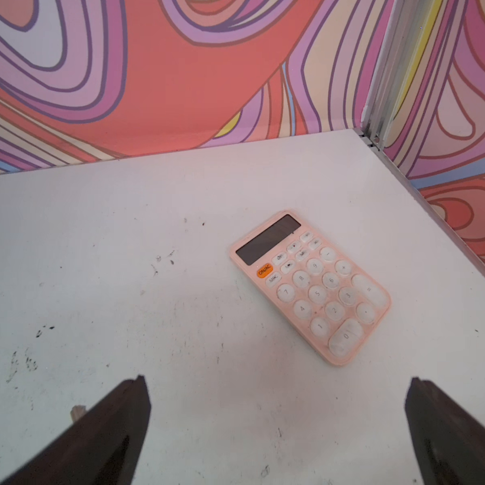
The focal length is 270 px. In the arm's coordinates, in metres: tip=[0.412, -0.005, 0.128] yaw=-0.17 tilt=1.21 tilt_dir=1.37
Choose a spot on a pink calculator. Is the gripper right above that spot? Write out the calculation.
Pink calculator: at (328, 297)
Going straight down, the gripper lands at: (272, 450)
Offset right in the image ~ 0.049 m
Offset up in the image ~ 0.107 m
Image right, in the arm's axes = (cos(yaw), sin(yaw)) = (cos(-0.17), sin(-0.17)) = (0.986, -0.169)
Image up, in the arm's axes = (-sin(yaw), cos(yaw)) = (0.169, 0.986)
Move = offset right * image right + offset up * image up = 0.049 * (0.986, -0.169) + 0.107 * (0.169, 0.986) = (0.066, 0.097) m
Target = tip + move = (0.412, -0.005) + (0.066, 0.097) = (0.478, 0.092) m
Length of the move = sqrt(0.066**2 + 0.097**2) = 0.117 m
Lined up (within 0.02 m)? 0.117 >= 0.02, so no
